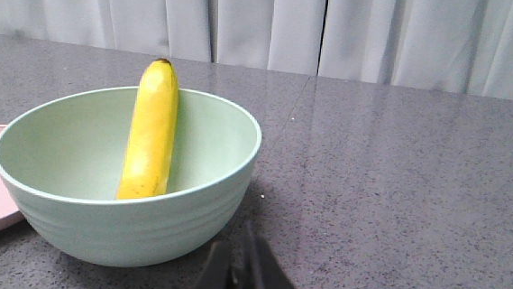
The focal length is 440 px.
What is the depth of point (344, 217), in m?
0.419
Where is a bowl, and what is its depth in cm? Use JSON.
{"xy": [59, 153], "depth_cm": 39.2}
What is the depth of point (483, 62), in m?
0.705
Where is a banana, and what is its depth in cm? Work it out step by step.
Pixel: (151, 133)
Edges: (131, 126), (174, 135)
Span in the image = sqrt((174 - 131)^2 + (135 - 126)^2) = 44 px
True span: about 3.8 cm
Distance = focal length * true span / span in the image = 440 * 3.8 / 44 = 38.0 cm
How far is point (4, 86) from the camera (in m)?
0.690
